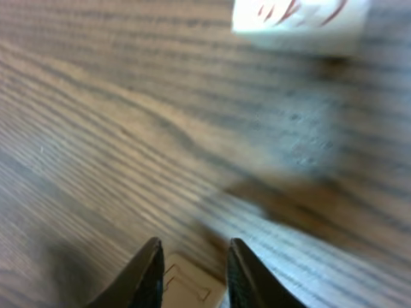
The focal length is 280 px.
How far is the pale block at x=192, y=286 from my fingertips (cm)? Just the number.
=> 4.1
